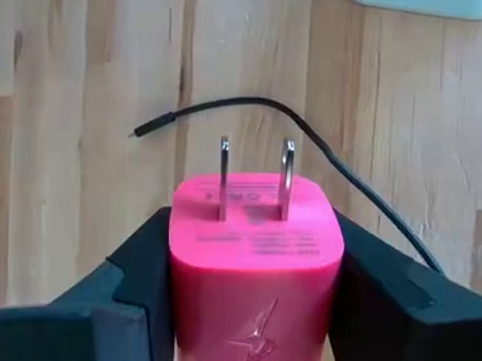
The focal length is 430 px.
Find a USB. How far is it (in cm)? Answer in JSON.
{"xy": [256, 262], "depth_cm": 7.5}
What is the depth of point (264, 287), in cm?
7.5
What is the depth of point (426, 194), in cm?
20.9
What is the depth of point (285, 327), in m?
0.078
